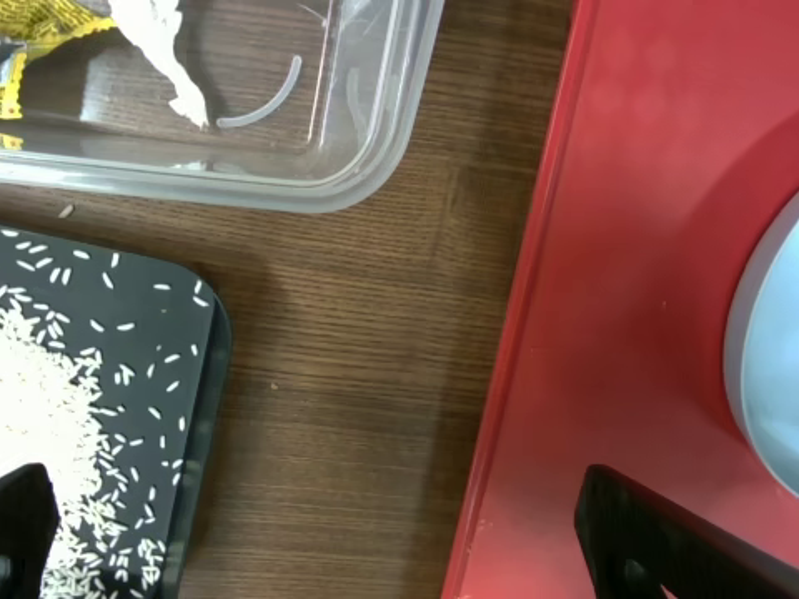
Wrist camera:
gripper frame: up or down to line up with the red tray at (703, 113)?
up
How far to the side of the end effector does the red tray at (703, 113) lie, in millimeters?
right: 152
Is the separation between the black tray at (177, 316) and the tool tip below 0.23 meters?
yes
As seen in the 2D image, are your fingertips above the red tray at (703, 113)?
no
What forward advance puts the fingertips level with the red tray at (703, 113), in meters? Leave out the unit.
0.153
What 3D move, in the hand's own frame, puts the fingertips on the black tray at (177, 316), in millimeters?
left: 56, then down: 27, then forward: 118
